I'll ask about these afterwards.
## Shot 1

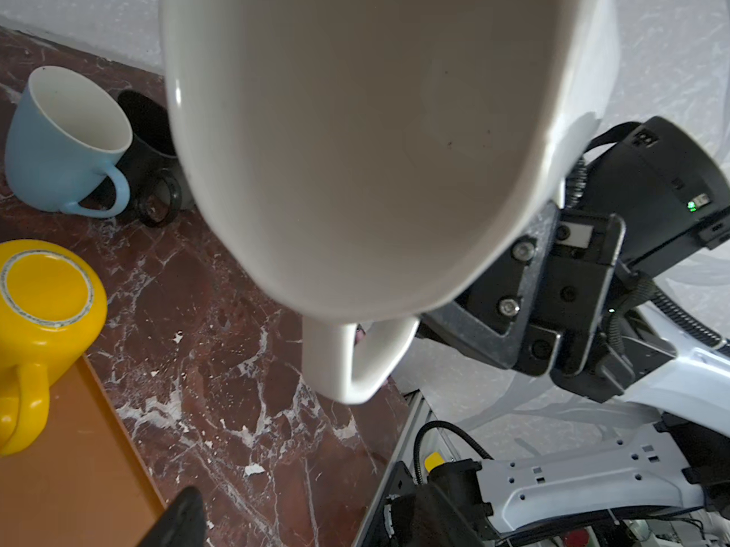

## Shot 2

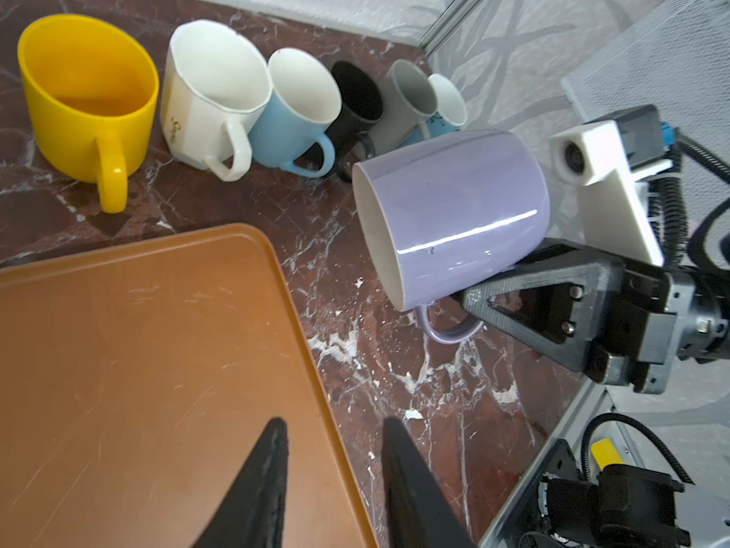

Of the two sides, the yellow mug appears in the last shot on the left.
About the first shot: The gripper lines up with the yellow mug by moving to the left.
